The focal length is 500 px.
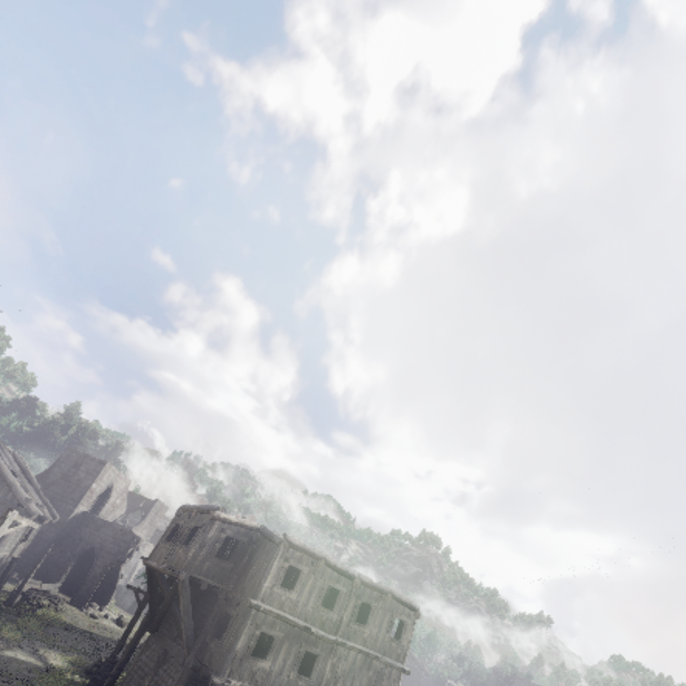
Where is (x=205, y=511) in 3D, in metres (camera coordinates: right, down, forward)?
(-6.23, 7.90, 22.74)

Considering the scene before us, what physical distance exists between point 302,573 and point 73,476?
33.8 metres

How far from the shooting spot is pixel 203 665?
752 inches

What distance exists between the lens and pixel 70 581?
148ft

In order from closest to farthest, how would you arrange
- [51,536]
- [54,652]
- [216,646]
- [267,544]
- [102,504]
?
1. [216,646]
2. [267,544]
3. [54,652]
4. [51,536]
5. [102,504]

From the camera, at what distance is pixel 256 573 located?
20.5 metres

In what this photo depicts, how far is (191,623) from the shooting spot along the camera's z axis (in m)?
20.0

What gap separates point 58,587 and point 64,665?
17.2m

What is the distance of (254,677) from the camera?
18680 millimetres

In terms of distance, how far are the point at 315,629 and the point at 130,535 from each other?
29.8 meters

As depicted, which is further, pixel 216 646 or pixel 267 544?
pixel 267 544

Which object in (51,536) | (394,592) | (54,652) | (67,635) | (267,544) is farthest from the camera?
(51,536)

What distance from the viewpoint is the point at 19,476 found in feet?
115

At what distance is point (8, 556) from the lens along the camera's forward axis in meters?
32.7

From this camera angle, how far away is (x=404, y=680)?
51.3 m

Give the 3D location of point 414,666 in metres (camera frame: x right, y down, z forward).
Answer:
(8.09, 36.58, 52.03)

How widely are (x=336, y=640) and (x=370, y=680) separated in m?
2.94

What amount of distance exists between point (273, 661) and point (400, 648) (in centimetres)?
699

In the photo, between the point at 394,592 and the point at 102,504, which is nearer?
the point at 394,592

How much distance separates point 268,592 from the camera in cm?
1994

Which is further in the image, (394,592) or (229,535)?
(394,592)

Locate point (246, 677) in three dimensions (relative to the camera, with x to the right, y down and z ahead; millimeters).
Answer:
(-3678, 13089, 18511)

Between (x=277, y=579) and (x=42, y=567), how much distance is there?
33.3 meters
